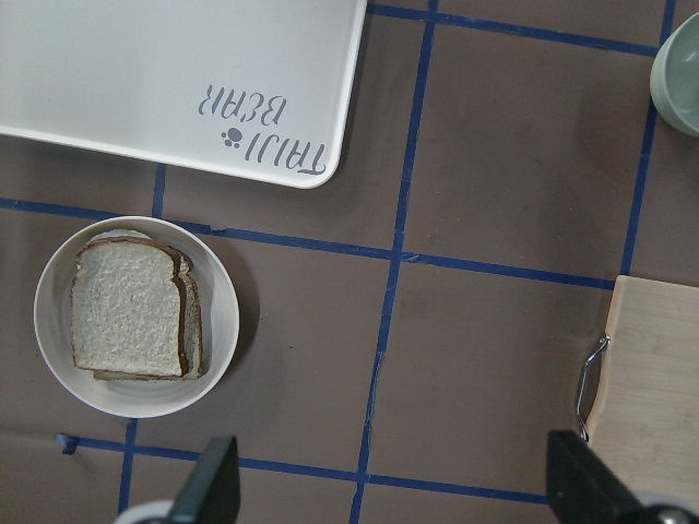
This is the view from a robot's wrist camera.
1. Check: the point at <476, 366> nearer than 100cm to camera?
Yes
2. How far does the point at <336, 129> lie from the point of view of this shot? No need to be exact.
Its depth is about 50cm.
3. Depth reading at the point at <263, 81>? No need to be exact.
The point at <263, 81> sits about 50cm away.
